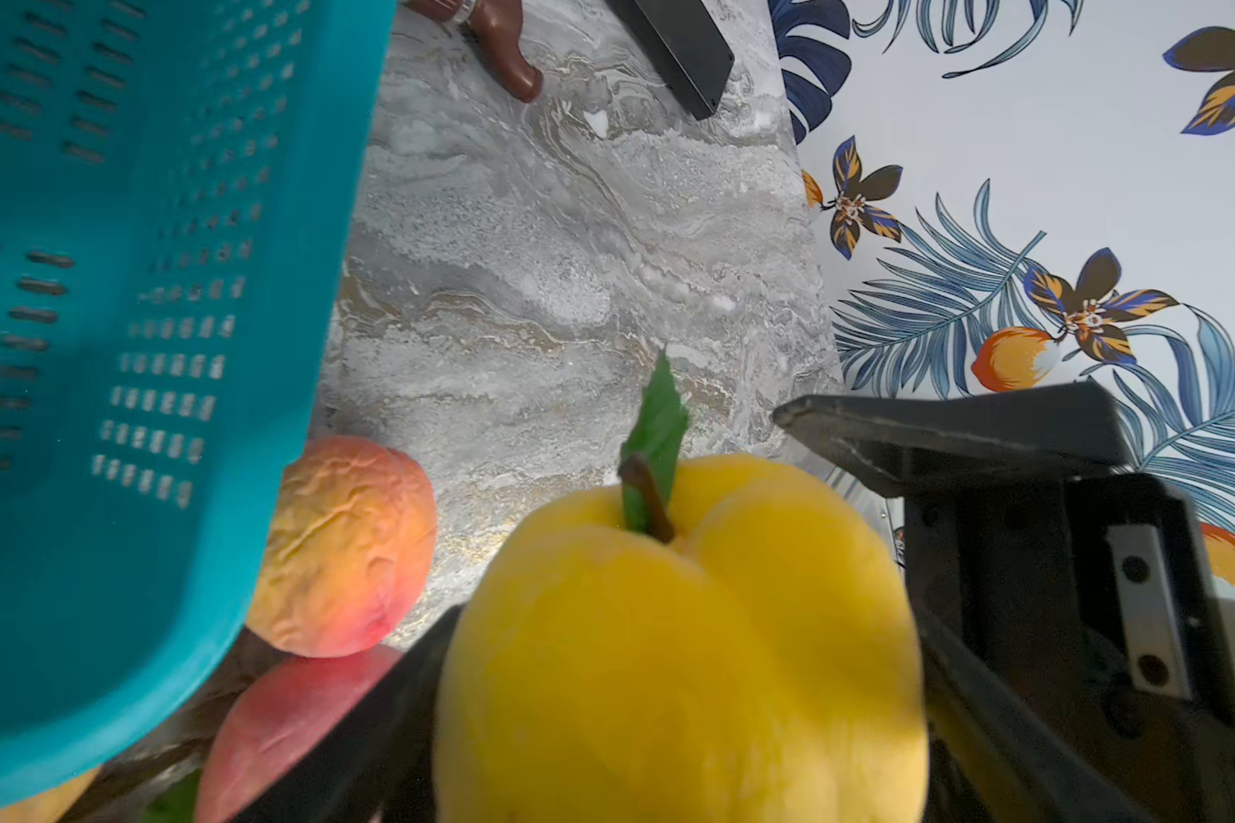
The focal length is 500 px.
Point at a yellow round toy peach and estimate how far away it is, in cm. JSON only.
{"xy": [683, 665], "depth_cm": 5.9}
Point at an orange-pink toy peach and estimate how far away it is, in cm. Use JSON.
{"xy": [342, 548], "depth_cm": 17.0}
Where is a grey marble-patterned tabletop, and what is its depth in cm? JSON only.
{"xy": [528, 262], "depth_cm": 30.1}
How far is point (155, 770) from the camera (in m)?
0.183
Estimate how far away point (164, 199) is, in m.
0.175
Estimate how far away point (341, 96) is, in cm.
14.3
